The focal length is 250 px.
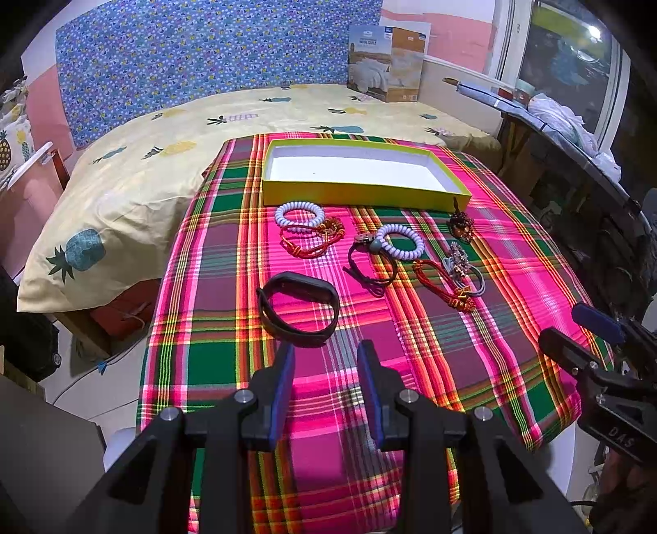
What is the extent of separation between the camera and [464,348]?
18.7 cm

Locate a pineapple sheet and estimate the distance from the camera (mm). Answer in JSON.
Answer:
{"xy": [136, 171], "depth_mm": 475}

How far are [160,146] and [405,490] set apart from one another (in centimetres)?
90.9

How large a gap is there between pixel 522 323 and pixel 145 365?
1.155 feet

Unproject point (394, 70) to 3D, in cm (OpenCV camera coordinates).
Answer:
(39.8, -120.8, 102.2)

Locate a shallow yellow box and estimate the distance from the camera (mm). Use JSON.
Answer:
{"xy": [365, 197], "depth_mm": 286}

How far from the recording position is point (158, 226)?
1.427 ft

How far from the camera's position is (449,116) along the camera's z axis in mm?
1115

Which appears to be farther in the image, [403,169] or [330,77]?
[330,77]

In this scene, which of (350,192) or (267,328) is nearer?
(267,328)

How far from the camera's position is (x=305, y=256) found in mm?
234

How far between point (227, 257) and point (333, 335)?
12.4 cm

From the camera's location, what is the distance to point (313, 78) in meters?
1.206

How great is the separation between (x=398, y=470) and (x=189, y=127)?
1053 millimetres

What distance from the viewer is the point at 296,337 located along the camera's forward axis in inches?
7.11

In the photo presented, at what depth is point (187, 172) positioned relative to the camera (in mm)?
470

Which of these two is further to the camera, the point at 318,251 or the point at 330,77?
the point at 330,77

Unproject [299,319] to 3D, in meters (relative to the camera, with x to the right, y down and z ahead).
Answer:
(-0.019, 0.029, 0.194)

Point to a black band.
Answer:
[299, 313]

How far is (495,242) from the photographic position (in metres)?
0.285
